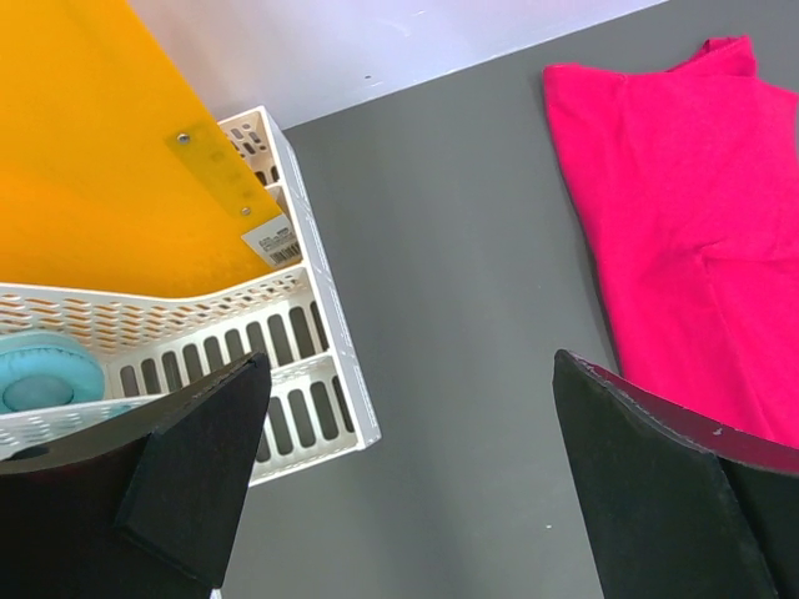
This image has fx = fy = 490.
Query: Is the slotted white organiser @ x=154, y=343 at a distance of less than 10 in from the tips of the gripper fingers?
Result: No
